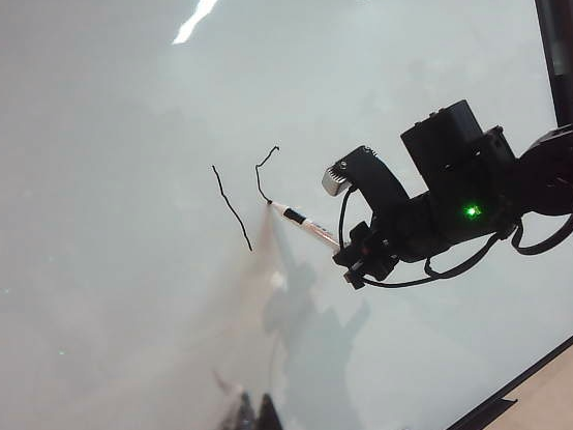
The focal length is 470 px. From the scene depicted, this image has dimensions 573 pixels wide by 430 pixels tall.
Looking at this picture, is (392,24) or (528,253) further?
(392,24)

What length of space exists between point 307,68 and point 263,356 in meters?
0.372

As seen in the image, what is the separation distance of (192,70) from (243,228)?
191 millimetres

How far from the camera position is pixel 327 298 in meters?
0.634

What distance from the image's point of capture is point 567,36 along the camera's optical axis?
3.131m

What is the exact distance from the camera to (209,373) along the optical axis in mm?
567

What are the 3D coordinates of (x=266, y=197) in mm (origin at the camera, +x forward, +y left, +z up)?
(589, 25, 22)

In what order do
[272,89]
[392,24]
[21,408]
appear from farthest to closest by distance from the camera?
[392,24], [272,89], [21,408]

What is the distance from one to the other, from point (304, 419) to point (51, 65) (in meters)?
0.517

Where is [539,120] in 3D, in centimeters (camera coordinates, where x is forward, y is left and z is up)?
(80.5, -43.5, 16.2)

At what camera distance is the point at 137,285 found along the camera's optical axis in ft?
1.724

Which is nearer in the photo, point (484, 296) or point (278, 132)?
point (278, 132)

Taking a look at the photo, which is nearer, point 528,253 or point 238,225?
point 528,253

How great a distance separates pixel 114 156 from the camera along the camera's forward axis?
509mm

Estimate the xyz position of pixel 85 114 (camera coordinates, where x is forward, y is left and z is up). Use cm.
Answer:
(49.4, 20.7, 10.3)

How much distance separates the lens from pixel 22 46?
18.38 inches

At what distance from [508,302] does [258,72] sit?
567 mm

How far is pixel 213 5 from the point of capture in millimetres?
547

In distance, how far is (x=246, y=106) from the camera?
1.874 ft

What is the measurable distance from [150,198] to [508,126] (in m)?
0.585

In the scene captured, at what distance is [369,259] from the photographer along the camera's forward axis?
1.487ft

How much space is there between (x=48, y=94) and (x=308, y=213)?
0.322 meters

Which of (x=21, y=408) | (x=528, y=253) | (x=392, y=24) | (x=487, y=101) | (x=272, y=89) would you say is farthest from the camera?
(x=487, y=101)
